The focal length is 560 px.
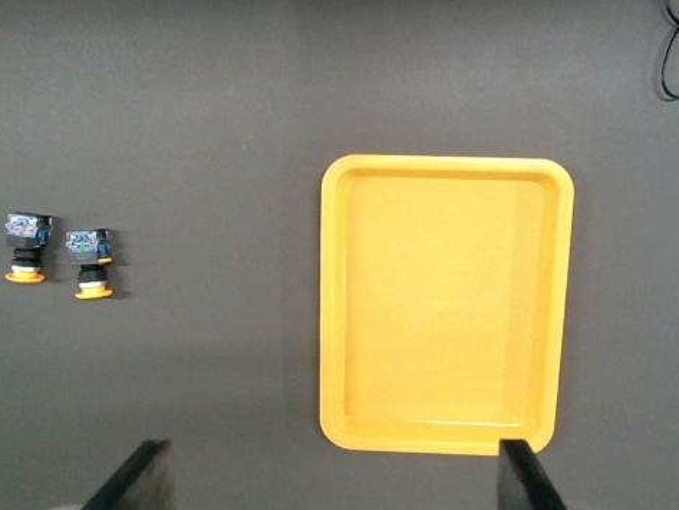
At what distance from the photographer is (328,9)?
1.949 ft

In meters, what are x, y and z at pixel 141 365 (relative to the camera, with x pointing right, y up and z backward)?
(-0.240, -0.134, -0.679)

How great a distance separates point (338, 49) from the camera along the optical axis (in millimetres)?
599

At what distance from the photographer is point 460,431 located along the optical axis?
0.64m

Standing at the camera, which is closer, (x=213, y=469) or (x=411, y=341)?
(x=411, y=341)

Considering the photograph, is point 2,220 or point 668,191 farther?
point 2,220

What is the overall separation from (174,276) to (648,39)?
22.81 inches

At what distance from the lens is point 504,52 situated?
0.58 meters

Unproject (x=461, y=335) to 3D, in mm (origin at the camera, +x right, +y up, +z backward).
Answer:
(140, -92, -630)

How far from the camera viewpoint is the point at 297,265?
2.098 feet

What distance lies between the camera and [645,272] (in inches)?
23.64

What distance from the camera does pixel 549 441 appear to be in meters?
0.64

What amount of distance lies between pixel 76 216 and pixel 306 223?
0.27 metres

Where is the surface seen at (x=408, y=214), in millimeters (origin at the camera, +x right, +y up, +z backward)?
(76, 44, -614)

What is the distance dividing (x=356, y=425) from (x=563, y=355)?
253mm

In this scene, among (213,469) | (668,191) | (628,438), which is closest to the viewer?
(668,191)

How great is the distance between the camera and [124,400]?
68.9cm

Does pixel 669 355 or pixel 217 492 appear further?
pixel 217 492

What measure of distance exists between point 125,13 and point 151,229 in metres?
0.24

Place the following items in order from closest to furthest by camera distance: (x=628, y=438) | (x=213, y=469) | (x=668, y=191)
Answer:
(x=668, y=191) < (x=628, y=438) < (x=213, y=469)

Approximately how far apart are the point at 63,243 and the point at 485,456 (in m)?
0.56

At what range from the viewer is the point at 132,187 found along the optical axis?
646 mm

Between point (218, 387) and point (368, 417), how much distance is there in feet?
0.60
